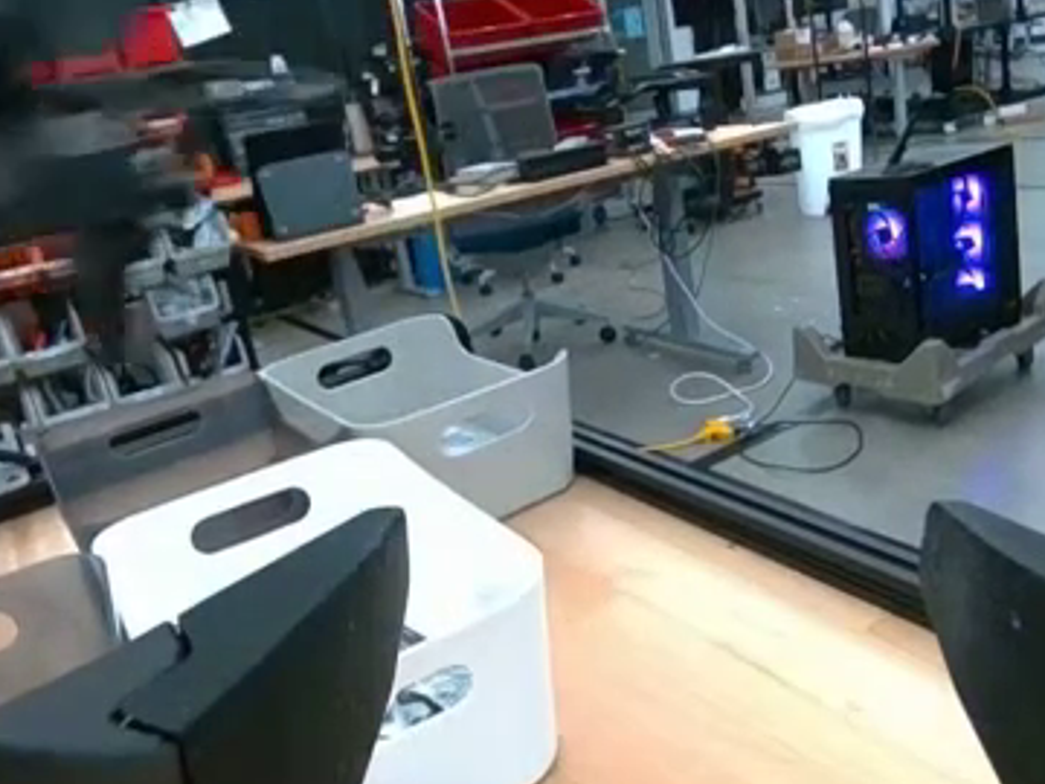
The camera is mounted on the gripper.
Which way the white bin at (396,384) moves to reach the computer tower at (924,216), left or right in the image: right.
the depth move for the white bin at (396,384) to reach the computer tower at (924,216), relative to the camera, is farther
Toward the white bin at (396,384), the computer tower at (924,216) must move in the image in this vertical direction: down.
